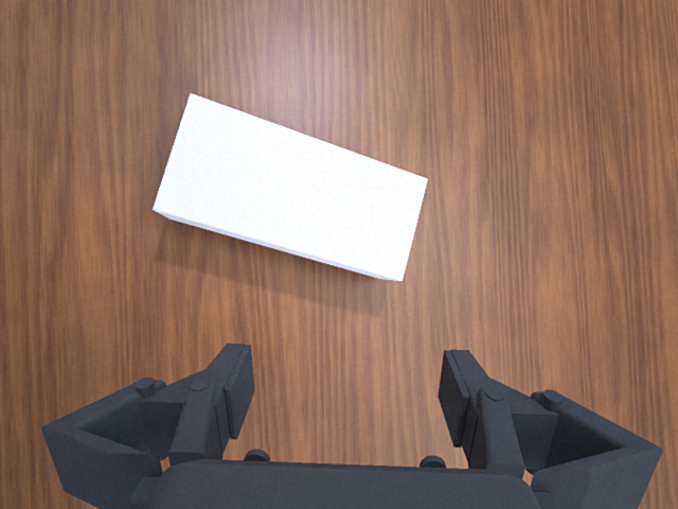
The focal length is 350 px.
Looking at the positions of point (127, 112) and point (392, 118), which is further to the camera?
point (392, 118)

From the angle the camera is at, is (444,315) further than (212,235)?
Yes

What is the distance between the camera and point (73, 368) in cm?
21.5

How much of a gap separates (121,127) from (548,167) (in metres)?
0.324

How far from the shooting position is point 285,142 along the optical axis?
0.209 meters

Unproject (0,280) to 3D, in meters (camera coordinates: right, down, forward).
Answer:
(-0.198, 0.015, 0.208)

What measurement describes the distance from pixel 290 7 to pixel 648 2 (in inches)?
13.35

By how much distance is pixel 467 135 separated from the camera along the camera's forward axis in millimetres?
283

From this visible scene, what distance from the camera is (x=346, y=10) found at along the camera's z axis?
263 mm

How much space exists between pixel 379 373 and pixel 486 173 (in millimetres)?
179

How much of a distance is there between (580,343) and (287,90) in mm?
312

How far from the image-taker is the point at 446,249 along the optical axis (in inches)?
10.84

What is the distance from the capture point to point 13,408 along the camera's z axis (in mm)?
207

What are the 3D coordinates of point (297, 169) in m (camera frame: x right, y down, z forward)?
(-0.025, -0.050, 0.210)

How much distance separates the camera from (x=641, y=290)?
1.046ft

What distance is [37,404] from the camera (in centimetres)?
21.0

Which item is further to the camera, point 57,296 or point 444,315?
point 444,315
